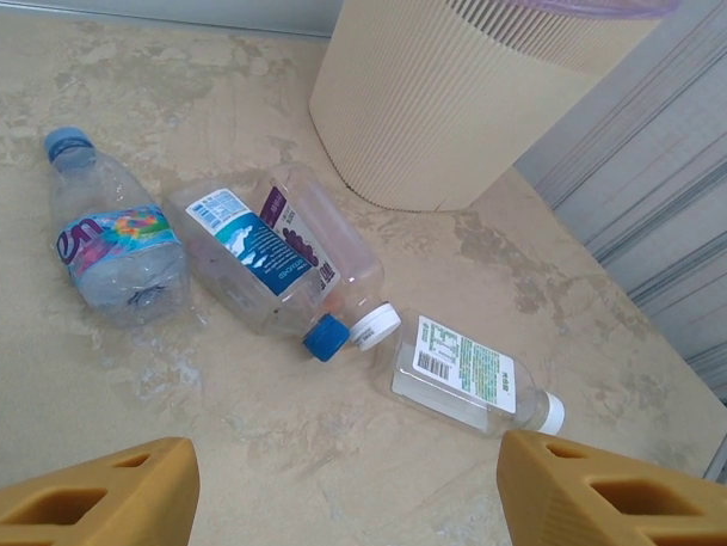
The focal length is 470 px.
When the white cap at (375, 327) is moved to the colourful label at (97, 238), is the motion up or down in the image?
Up

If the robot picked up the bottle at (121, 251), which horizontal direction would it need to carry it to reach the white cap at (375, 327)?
Right

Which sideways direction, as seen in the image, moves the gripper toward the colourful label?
Left

